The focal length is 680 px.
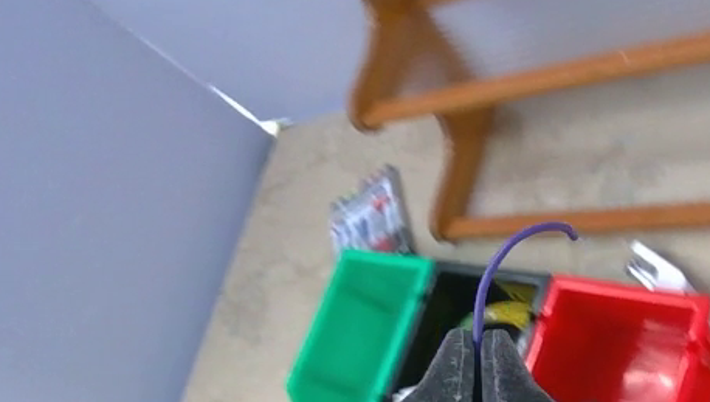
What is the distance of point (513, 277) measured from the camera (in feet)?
1.701

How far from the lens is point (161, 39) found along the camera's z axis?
95.8 cm

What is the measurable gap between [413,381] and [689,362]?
234mm

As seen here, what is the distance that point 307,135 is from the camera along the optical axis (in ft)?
3.218

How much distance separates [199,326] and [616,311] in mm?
653

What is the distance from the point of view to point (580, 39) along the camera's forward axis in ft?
2.027

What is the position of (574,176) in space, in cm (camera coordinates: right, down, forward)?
(20.4, -2.4, 61.1)

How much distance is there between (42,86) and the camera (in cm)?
87.8

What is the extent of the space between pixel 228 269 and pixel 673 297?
2.178ft

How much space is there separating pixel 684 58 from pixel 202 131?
2.436 feet

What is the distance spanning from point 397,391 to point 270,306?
33.5 cm

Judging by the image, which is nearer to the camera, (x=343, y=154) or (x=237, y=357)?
(x=237, y=357)

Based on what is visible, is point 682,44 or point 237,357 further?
point 237,357

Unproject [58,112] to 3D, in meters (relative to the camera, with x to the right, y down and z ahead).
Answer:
(-0.342, -0.100, 0.886)

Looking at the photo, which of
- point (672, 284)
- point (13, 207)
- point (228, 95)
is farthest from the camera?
point (228, 95)

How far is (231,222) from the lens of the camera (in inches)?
40.38

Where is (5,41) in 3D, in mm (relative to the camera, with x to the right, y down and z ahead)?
(-383, -174, 861)

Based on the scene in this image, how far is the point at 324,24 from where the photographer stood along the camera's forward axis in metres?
0.821

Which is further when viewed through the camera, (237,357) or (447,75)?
(237,357)

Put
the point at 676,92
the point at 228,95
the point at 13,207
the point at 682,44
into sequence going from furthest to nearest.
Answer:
the point at 228,95, the point at 13,207, the point at 676,92, the point at 682,44

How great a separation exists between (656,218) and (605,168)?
3.94 inches

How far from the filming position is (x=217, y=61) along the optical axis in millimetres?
961

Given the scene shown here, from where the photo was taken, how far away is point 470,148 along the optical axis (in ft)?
2.281
